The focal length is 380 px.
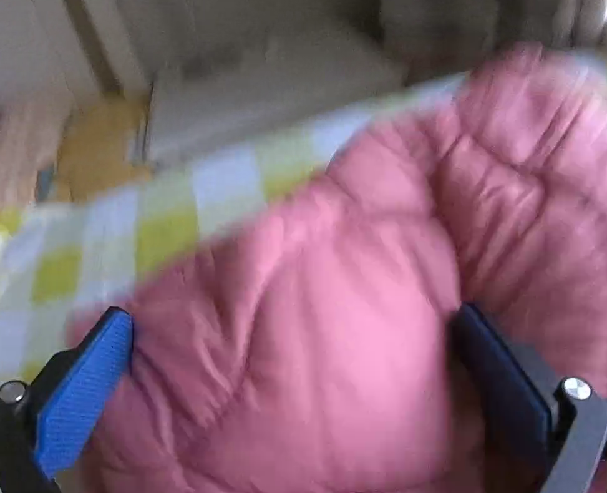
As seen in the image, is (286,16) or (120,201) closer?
(120,201)

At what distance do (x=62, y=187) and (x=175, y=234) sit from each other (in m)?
0.49

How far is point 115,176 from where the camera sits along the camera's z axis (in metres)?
0.59

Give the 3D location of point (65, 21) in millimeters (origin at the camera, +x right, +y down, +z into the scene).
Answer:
(-520, -473, 612)

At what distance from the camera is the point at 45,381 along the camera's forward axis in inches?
2.69

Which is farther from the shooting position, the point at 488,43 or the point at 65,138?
the point at 65,138

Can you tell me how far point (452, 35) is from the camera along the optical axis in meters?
0.59

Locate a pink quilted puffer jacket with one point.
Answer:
(357, 353)

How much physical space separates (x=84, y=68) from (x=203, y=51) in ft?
0.94

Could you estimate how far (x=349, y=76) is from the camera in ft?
2.06

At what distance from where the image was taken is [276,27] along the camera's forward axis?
80.2 centimetres

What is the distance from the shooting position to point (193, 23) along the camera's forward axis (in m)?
0.73

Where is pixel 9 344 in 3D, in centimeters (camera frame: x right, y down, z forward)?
(-22.9, 8.5, 23.1)

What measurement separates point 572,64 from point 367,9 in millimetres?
661

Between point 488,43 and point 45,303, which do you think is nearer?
point 45,303

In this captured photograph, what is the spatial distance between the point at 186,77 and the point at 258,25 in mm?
212

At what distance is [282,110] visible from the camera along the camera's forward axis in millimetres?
596

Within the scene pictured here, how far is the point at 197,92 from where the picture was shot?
69.6cm
